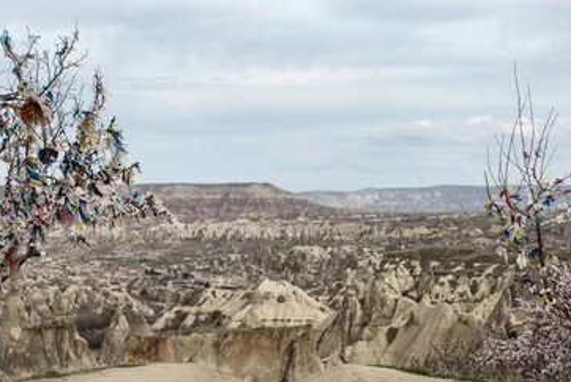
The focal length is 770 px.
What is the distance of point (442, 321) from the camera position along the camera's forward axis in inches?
1209

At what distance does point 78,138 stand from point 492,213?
6.69m

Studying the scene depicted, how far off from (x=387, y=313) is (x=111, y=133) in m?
29.8

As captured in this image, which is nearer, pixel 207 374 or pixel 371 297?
pixel 207 374

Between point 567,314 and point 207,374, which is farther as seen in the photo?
point 207,374

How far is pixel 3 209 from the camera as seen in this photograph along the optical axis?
12.0 meters

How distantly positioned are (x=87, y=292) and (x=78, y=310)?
8.81 m

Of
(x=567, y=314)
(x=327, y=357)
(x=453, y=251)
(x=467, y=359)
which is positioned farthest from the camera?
(x=453, y=251)

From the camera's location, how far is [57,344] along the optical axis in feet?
96.7

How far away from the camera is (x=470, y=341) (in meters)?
28.2

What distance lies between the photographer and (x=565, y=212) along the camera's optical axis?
1172 centimetres

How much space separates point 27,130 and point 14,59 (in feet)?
3.99

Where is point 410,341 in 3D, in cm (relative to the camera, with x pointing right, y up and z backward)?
(507, -609, -3080)

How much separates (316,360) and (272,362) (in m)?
2.26

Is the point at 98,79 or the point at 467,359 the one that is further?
the point at 467,359

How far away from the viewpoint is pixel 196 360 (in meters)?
28.8

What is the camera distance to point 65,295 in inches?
2400

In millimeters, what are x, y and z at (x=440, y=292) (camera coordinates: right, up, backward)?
(11689, -7664, -57461)

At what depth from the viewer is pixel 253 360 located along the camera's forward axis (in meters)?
27.2

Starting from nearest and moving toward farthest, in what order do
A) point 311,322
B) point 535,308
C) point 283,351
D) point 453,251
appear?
point 535,308
point 283,351
point 311,322
point 453,251

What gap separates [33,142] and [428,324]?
884 inches

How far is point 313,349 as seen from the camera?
25547 mm

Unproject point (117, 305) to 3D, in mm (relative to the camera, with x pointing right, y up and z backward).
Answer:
(-13637, -9296, -62079)
